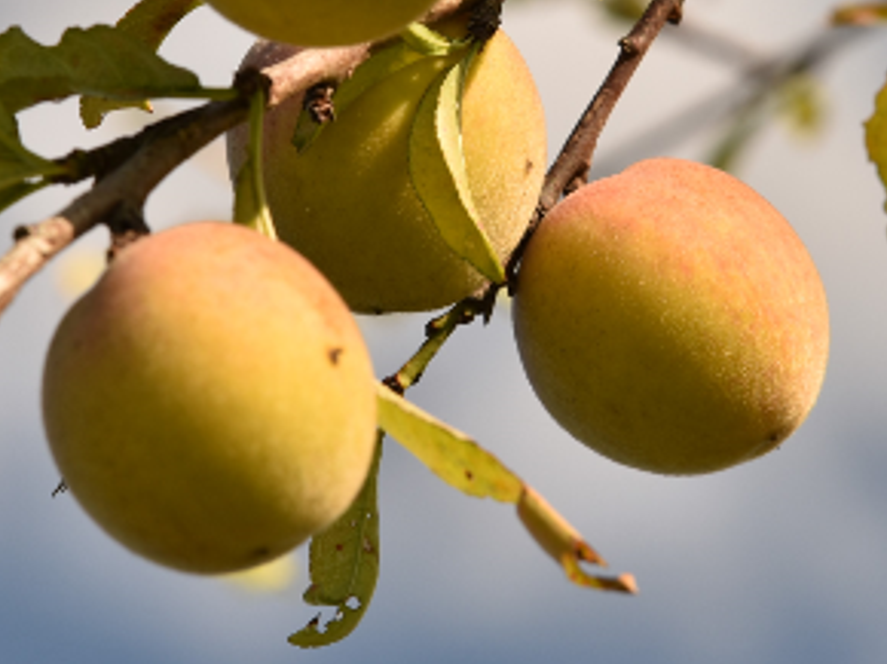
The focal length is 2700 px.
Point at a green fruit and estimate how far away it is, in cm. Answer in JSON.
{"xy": [209, 399], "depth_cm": 37.4}
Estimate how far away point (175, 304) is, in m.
0.375
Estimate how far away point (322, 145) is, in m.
0.432
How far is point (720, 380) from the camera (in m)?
0.438
